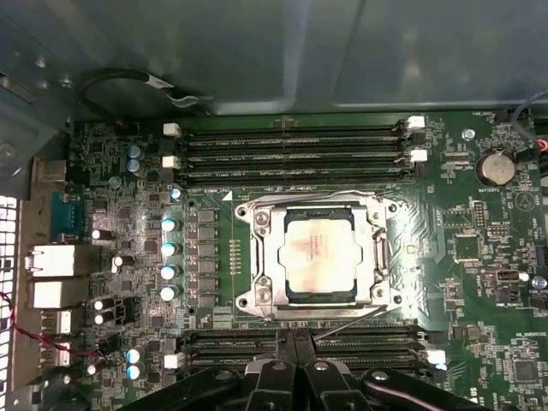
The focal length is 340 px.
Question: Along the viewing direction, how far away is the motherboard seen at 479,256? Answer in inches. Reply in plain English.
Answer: 8.2 in or so.

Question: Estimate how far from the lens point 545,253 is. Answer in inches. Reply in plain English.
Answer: Maybe 8.1 in.

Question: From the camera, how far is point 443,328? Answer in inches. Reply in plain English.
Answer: The camera is 8.1 in from point 443,328.

